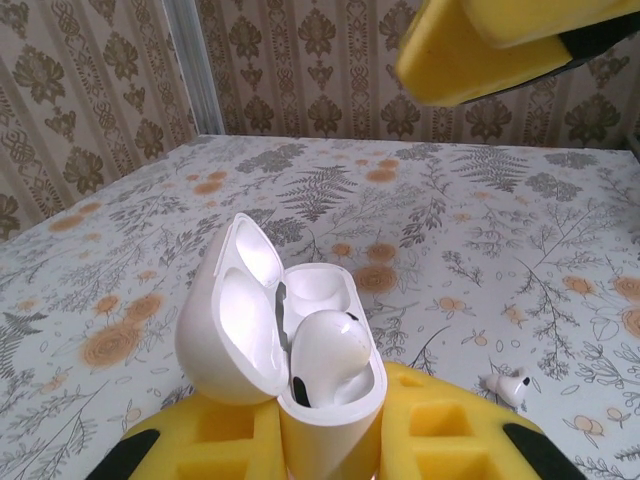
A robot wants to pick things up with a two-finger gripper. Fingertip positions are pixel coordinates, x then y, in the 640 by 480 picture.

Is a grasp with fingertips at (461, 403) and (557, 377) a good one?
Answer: Yes

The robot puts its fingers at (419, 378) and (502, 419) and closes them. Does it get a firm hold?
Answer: No

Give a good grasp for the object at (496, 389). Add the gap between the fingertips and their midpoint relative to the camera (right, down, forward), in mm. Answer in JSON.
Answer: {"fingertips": [[464, 372], [551, 412]], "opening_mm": 51, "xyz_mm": [110, 91, 235]}

